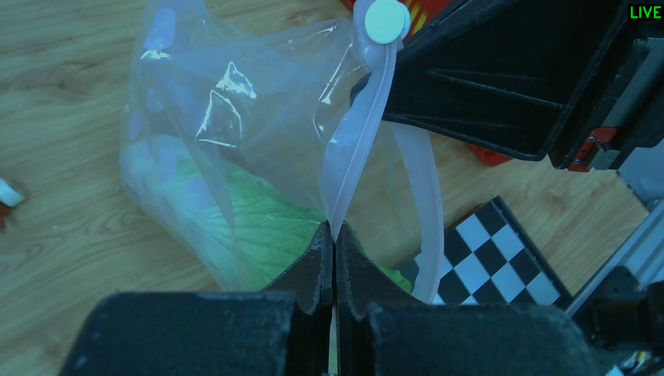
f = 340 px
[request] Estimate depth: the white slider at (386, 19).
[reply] roughly 12.7 cm
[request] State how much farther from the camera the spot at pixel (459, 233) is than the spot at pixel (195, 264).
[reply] roughly 5.6 cm
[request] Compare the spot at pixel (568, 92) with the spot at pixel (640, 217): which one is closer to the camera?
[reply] the spot at pixel (568, 92)
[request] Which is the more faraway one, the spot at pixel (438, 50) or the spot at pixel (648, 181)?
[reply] the spot at pixel (648, 181)
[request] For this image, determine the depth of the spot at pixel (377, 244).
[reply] roughly 41.5 cm
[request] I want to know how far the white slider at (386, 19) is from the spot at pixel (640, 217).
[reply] roughly 66.1 cm
